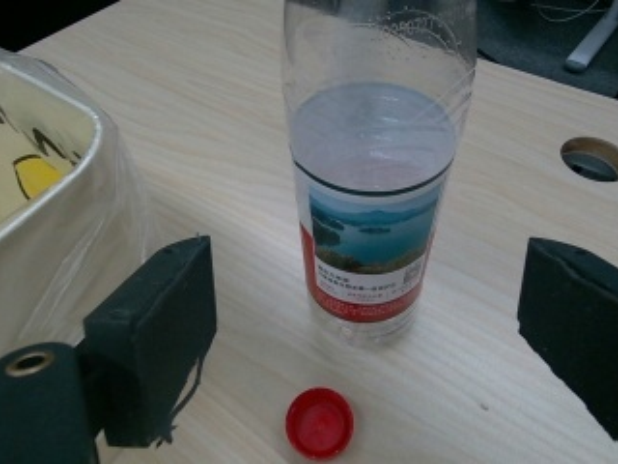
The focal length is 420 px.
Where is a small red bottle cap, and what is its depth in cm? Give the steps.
Pixel: (319, 412)
Edges: (286, 423), (352, 423)
Span in pixels = 352 - 286 = 66 px
Physical span ≈ 3.2 cm
Distance = focal length · physical span / span in pixels = 420 · 3.2 / 66 = 20.4 cm
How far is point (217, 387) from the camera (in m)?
0.226
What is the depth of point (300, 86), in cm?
12.7
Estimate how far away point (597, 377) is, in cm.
7.4
